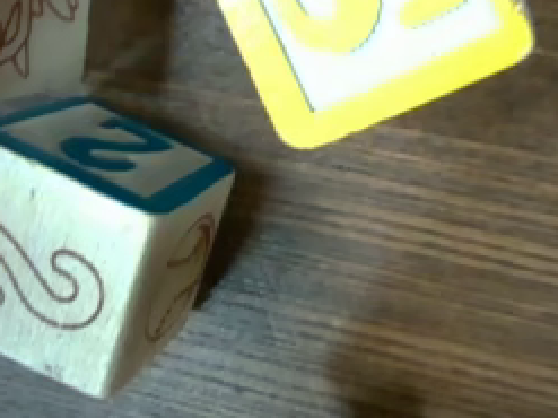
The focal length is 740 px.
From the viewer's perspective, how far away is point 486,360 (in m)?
0.116

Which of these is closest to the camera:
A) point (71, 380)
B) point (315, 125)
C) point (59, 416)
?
point (315, 125)

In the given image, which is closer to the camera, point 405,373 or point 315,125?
point 315,125

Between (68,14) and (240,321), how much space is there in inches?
2.20

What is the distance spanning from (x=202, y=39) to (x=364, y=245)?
1.59 inches

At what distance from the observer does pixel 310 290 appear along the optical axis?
0.401 feet

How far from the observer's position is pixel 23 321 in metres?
0.104

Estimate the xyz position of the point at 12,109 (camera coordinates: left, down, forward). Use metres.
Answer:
(0.038, -0.014, 0.111)

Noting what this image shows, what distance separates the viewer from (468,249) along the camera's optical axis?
0.111 meters

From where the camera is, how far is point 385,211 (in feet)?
0.374

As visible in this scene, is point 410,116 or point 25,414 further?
point 25,414

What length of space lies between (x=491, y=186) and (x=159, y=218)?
0.049 metres

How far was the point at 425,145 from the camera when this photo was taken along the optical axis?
4.29 inches

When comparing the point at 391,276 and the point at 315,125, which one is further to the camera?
the point at 391,276

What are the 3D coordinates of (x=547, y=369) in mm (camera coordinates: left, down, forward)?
(-43, 26, 113)

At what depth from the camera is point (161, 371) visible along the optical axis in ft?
0.449

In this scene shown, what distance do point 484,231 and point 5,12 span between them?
0.240ft

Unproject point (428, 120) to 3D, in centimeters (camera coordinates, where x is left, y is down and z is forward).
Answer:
(-2.2, -1.3, 10.8)

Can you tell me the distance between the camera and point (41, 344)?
104mm

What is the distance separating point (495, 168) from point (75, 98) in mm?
66

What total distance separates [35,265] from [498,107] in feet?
0.221

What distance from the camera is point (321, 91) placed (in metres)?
0.081

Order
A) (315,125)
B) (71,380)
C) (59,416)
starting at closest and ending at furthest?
(315,125) < (71,380) < (59,416)
